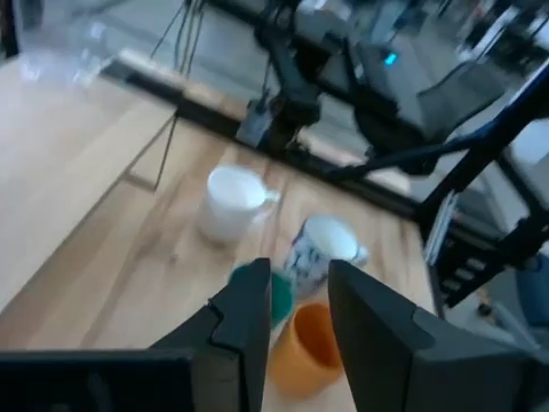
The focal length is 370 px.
flowered grey-white mug pixel - column 324, row 247
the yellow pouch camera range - not found
white mug visible - yes
